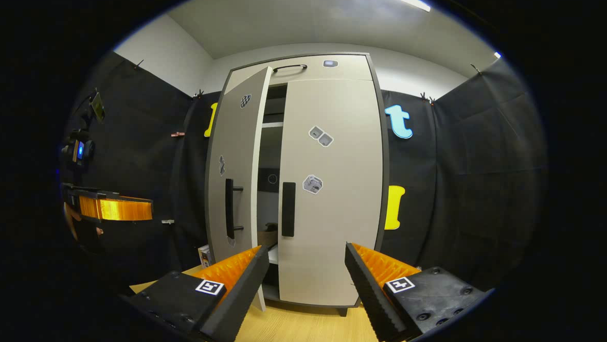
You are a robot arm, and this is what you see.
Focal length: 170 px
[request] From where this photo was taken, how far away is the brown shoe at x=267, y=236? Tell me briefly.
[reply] Roughly 477 millimeters.
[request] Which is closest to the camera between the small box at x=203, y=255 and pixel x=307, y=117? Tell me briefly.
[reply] Pixel x=307, y=117.
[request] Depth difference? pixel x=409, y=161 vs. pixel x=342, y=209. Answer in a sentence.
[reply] Pixel x=409, y=161 is 572 millimeters farther back.
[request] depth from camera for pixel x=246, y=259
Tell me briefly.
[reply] 111 millimeters.
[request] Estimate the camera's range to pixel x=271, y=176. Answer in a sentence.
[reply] Its depth is about 726 millimeters.
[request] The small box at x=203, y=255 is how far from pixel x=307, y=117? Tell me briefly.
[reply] Estimated: 717 millimeters.
